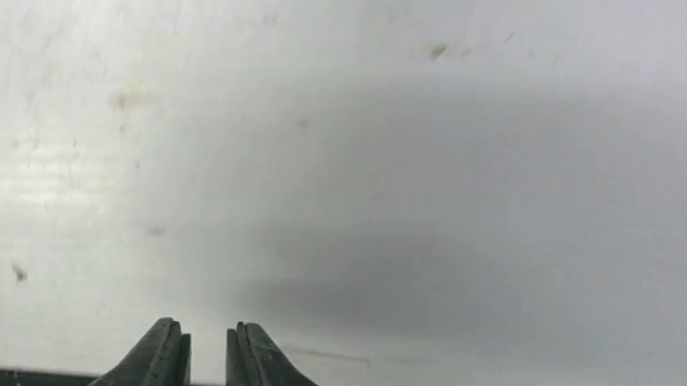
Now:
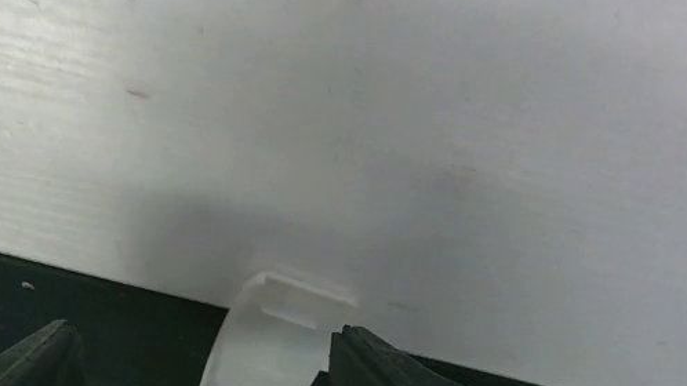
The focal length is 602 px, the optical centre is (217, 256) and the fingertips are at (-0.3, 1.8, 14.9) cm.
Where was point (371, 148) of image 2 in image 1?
[346, 237]
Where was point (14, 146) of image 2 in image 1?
[69, 290]
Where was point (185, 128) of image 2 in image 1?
[194, 250]
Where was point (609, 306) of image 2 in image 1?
[590, 328]
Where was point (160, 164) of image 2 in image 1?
[182, 282]
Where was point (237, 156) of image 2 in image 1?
[239, 264]
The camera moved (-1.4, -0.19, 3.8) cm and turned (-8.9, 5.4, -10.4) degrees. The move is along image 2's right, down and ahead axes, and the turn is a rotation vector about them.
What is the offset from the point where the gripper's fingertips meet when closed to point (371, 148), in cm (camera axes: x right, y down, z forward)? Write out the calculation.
Match in image 1: (346, 237)
Lens distortion: small
Without the rotation = (346, 237) rotated by (8.9, -5.4, 10.4) degrees = (299, 162)
Disparity in x = 299 - 371 = -72 px
Pixels from centre = 299 - 217 = 82 px
Depth = (focal length * move right - pixels from centre * move ahead) / disparity = (602 * (-1.4) - 82 * 3.8) / (-72) = (-842.8 - 311.6) / (-72) = -1154.4 / (-72) = 16.0 cm
Right of the camera = (x - centre x) * depth / focal length = (371 - 217) * 16.0 / 602 = 4.1 cm
Down from the camera = (y - centre y) * depth / focal length = (148 - 256) * 16.0 / 602 = -2.9 cm
From the fingertips = (right, down, depth) - fingertips = (4.1, -2.9, 16.0) - (-0.3, 1.8, 14.9) = (4.4, -4.7, 1.1) cm
Between the fingers? no
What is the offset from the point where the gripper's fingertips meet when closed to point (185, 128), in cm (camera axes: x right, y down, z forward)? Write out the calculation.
Match in image 1: (194, 250)
Lens distortion: small
Without the rotation = (194, 250) rotated by (8.9, -5.4, 10.4) degrees = (146, 146)
Disparity in x = 146 - 185 = -39 px
Pixels from centre = 146 - 217 = -71 px
Depth = (focal length * move right - pixels from centre * move ahead) / disparity = (602 * (-1.4) - (-71) * 3.8) / (-39) = (-842.8 - (-269.8)) / (-39) = -573 / (-39) = 14.7 cm
Right of the camera = (x - centre x) * depth / focal length = (185 - 217) * 14.7 / 602 = -0.8 cm
Down from the camera = (y - centre y) * depth / focal length = (128 - 256) * 14.7 / 602 = -3.1 cm
From the fingertips = (right, down, depth) - fingertips = (-0.8, -3.1, 14.7) - (-0.3, 1.8, 14.9) = (-0.5, -4.9, -0.2) cm
Between the fingers? no
